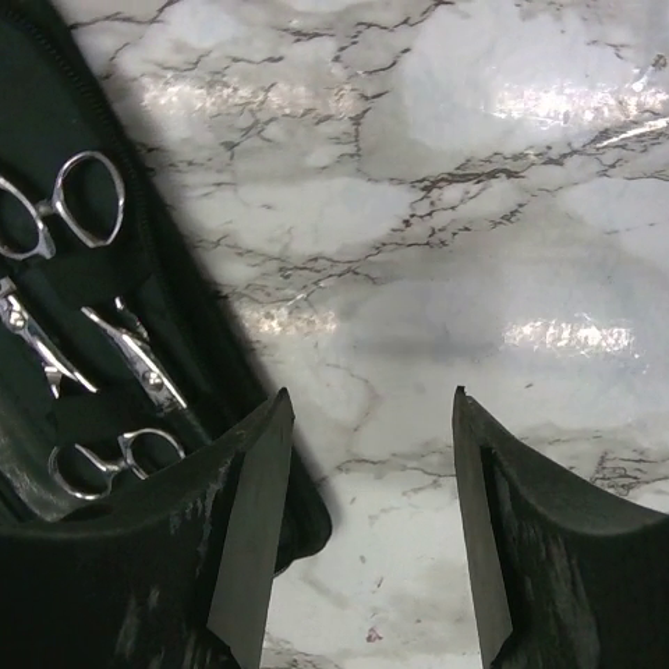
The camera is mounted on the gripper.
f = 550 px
**does the black zippered pouch @ (x=25, y=108) fall within 0.08 m of gripper tips
(Y/N)**
N.

